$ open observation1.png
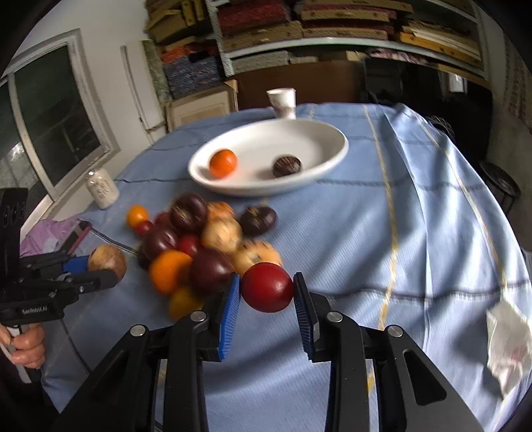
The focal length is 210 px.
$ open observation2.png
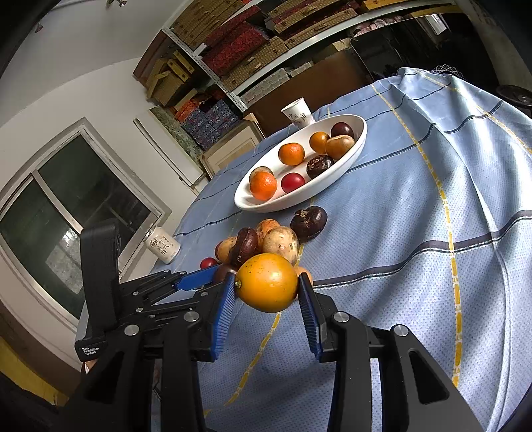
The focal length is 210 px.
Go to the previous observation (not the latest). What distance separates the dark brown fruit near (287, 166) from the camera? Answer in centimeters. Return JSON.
{"estimate_cm": 25.8}
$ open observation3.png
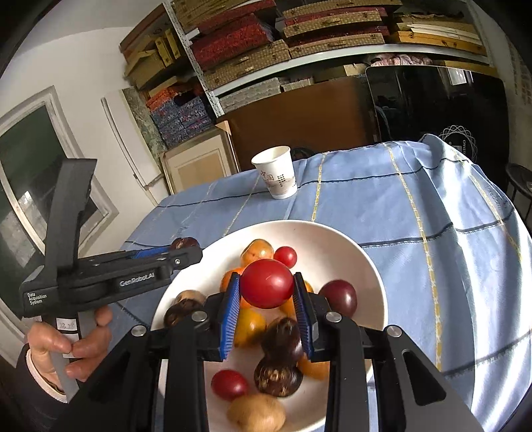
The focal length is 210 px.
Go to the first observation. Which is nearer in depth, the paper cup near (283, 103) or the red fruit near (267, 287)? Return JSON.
{"estimate": "red fruit"}
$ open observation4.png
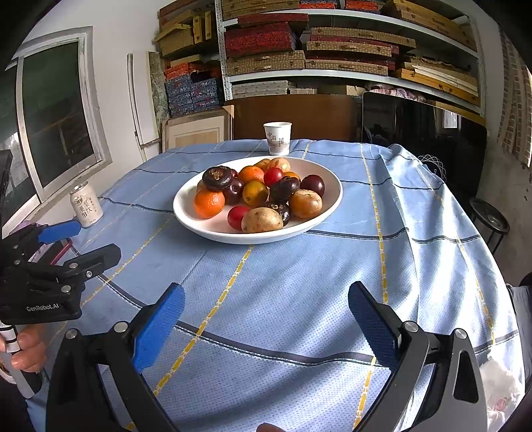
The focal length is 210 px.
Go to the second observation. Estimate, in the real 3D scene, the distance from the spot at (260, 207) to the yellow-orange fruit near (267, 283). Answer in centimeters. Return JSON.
{"estimate_cm": 16.6}
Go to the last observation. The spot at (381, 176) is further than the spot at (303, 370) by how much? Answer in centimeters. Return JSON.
{"estimate_cm": 24.6}
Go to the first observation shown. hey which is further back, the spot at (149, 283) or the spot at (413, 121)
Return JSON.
{"estimate": "spot at (413, 121)"}
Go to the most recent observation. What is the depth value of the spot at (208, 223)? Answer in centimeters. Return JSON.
{"estimate_cm": 28.0}
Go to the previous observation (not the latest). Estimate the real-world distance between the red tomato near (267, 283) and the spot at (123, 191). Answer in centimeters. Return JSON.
{"estimate_cm": 151.7}
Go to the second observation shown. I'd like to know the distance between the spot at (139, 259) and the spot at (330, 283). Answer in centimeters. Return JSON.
{"estimate_cm": 139.2}
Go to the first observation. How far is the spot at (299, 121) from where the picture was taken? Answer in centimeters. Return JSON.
{"estimate_cm": 37.2}
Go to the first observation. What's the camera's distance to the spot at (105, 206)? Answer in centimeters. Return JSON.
{"estimate_cm": 36.1}
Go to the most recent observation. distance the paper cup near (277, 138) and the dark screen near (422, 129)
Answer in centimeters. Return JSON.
{"estimate_cm": 104.4}
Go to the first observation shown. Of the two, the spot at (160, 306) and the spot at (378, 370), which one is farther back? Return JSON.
{"estimate": "spot at (160, 306)"}
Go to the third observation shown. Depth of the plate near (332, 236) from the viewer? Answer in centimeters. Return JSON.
{"estimate_cm": 22.0}
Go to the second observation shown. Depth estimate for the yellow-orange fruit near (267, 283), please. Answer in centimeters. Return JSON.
{"estimate_cm": 10.7}
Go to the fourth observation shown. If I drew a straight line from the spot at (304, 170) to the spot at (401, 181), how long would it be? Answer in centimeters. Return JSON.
{"estimate_cm": 21.1}
